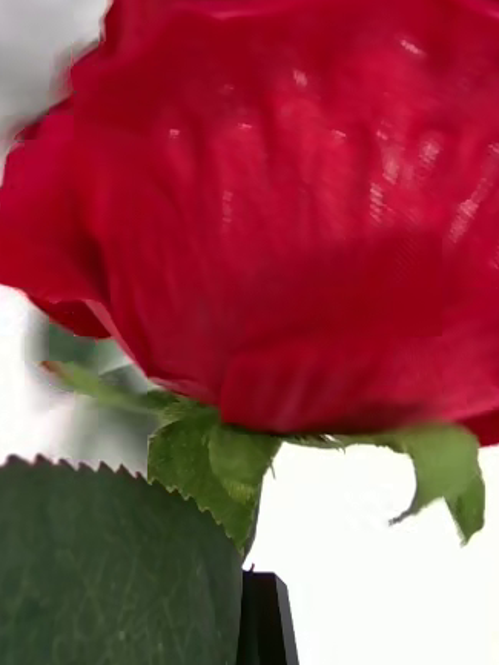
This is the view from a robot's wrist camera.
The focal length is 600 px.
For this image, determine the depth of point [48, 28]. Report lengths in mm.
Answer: 233
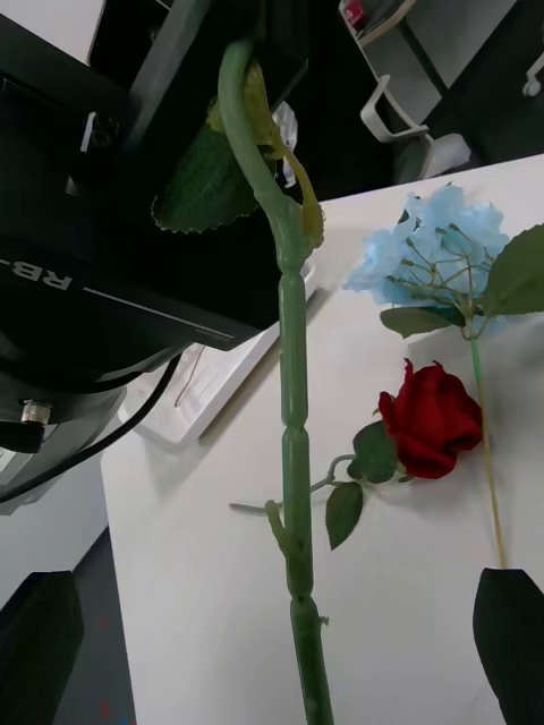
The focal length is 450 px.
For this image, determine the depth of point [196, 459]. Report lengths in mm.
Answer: 655
